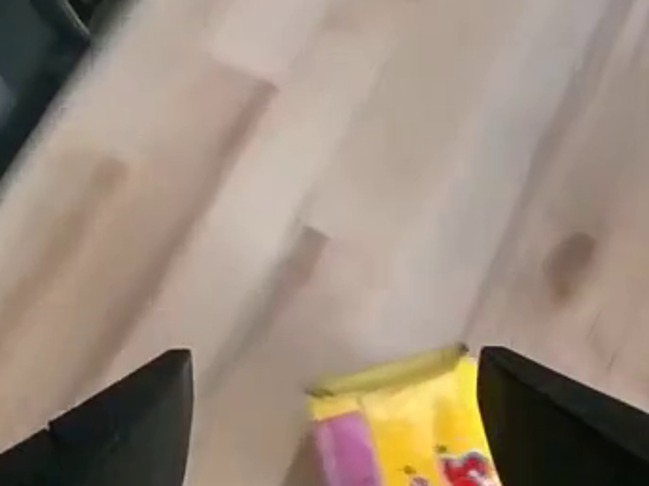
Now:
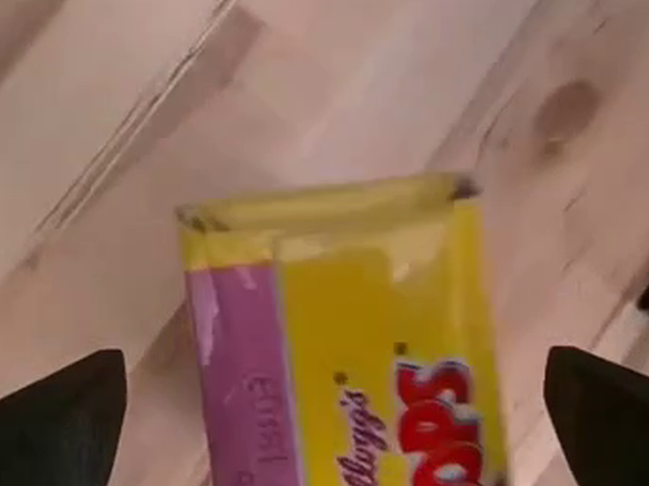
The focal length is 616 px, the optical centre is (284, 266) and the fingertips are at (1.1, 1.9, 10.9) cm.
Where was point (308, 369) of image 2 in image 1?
[389, 467]
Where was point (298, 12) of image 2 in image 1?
[350, 222]
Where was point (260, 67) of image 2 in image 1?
[330, 264]
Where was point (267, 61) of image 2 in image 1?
[334, 260]
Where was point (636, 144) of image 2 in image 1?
[634, 273]
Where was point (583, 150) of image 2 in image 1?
[591, 284]
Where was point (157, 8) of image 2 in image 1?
[251, 237]
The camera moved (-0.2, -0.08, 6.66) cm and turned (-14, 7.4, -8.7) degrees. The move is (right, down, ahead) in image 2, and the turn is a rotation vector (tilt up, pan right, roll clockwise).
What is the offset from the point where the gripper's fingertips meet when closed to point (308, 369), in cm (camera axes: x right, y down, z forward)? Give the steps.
In image 1: (389, 467)
Lens distortion: small
Corrected for the turn = (389, 467) rotated by (14, -7.4, 8.7) degrees = (287, 316)
Disparity in y = 316 − 369 = -53 px
Pixels from centre = 316 − 266 = 50 px
Depth = (focal length × move down − pixels from centre × move ahead) / disparity = (616 × (-0.08) − 50 × 6.66) / (-53) = (-49.28 − 333) / (-53) = -382.28 / (-53) = 7.2 cm
Right of the camera = (x − centre x) × depth / focal length = (308 − 284) × 7.2 / 616 = 0.3 cm
Down from the camera = (y − centre y) × depth / focal length = (369 − 266) × 7.2 / 616 = 1.2 cm
Offset = (right, down, depth) − fingertips = (0.3, 1.2, 7.2) − (1.1, 1.9, 10.9) = (-0.8, -0.7, -3.7) cm
If I closed now, would that point be between the fingertips? no
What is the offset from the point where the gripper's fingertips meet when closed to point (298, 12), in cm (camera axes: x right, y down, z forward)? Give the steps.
In image 1: (350, 222)
Lens distortion: small
Corrected for the turn = (350, 222) rotated by (14, -7.4, 8.7) degrees = (289, 71)
Disparity in y = 71 − 12 = 59 px
Pixels from centre = 71 − 266 = -195 px
Depth = (focal length × move down − pixels from centre × move ahead) / disparity = (616 × (-0.08) − (-195) × 6.66) / 59 = (-49.28 − (-1298.7)) / 59 = 1249.42 / 59 = 21.2 cm
Right of the camera = (x − centre x) × depth / focal length = (298 − 284) × 21.2 / 616 = 0.5 cm
Down from the camera = (y − centre y) × depth / focal length = (12 − 266) × 21.2 / 616 = -8.7 cm
Offset = (right, down, depth) − fingertips = (0.5, -8.7, 21.2) − (1.1, 1.9, 10.9) = (-0.6, -10.6, 10.3) cm
If I closed now, would that point be between the fingertips? no
